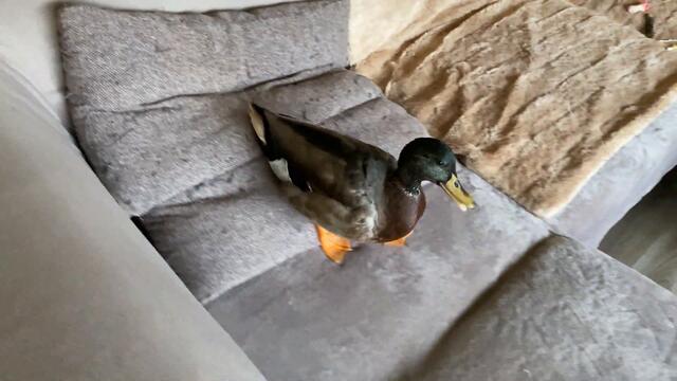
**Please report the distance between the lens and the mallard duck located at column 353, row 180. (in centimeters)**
169.2 cm.

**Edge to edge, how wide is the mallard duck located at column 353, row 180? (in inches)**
7.9 in.

